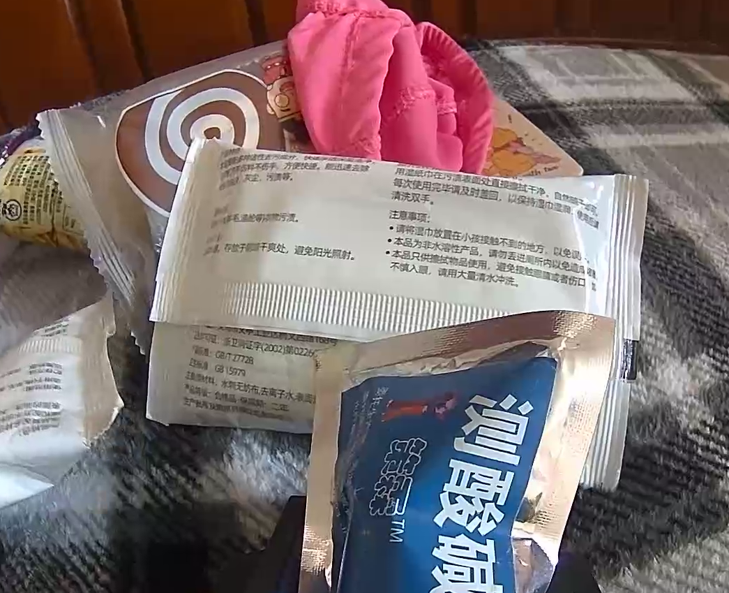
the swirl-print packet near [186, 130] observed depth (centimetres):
15
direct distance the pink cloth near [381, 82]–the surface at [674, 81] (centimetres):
24
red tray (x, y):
not in this picture
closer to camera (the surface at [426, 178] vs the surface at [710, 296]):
surface at [426, 178]
